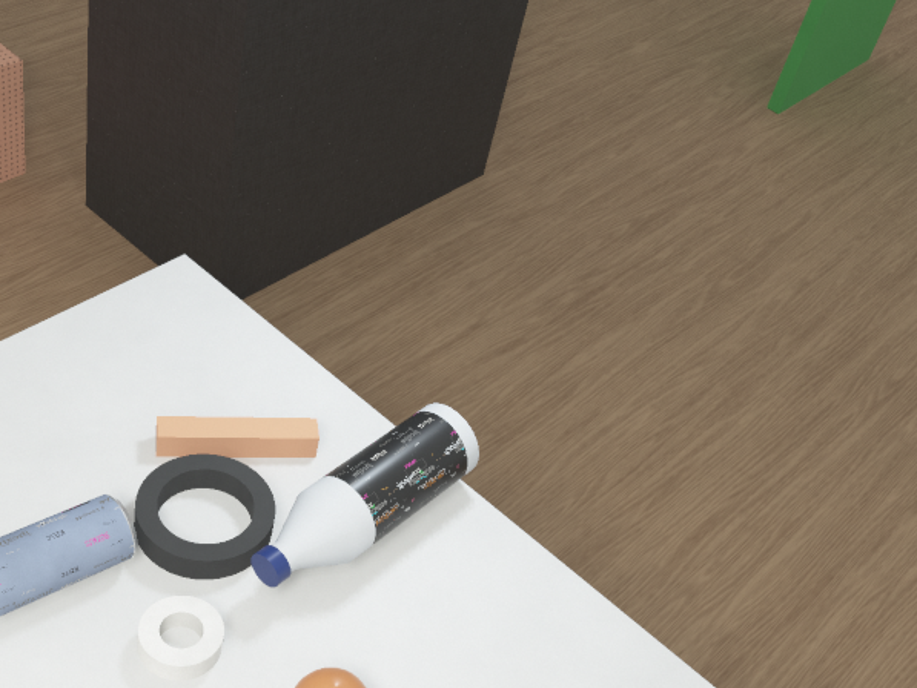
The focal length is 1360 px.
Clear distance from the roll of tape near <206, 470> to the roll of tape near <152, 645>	0.030 meters
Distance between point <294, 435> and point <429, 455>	0.122 meters
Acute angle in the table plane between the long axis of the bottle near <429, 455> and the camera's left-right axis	49°
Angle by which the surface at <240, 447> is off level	90°
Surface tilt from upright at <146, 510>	90°
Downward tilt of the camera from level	42°
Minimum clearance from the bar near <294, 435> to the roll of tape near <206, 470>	0.017 meters
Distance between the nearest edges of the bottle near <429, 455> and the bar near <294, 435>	0.042 meters
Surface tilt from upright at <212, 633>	89°
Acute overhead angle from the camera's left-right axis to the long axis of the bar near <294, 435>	10°
